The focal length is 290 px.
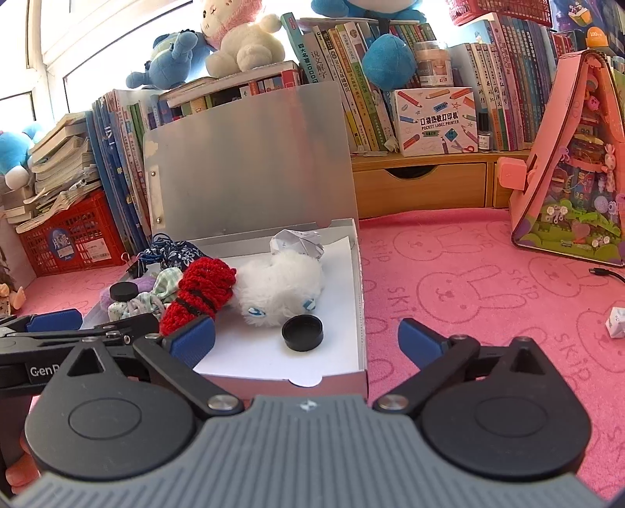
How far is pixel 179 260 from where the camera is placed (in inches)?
12.30

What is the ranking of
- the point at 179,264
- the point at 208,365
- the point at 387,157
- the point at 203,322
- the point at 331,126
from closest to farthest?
1. the point at 203,322
2. the point at 208,365
3. the point at 179,264
4. the point at 331,126
5. the point at 387,157

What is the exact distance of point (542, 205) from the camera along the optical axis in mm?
249

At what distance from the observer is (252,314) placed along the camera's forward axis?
238 mm

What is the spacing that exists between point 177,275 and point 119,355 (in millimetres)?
209

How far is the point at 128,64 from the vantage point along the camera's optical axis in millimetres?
504

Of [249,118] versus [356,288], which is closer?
[356,288]

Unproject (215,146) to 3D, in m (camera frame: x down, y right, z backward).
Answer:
(-0.143, -0.133, -0.379)

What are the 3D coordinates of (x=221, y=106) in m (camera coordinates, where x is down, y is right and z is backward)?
(-0.200, -0.123, -0.364)

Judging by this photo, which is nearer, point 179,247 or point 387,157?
point 179,247

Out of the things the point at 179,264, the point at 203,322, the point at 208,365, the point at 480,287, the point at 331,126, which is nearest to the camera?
the point at 203,322

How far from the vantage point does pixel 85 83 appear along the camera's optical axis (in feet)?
1.718

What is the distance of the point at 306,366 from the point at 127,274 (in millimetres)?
275

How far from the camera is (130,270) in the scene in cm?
33.7

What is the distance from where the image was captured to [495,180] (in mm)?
351

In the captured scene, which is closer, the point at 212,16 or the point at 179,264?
the point at 179,264

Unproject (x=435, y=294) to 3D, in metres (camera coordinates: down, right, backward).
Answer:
(0.043, 0.120, -0.255)

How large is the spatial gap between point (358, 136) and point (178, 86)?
1.030 feet

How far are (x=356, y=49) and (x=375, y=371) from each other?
1.366 feet

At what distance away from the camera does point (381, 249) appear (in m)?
0.345

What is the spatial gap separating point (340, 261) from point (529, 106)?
15.87 inches

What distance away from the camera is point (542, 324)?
0.184 meters

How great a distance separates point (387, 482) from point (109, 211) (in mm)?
537
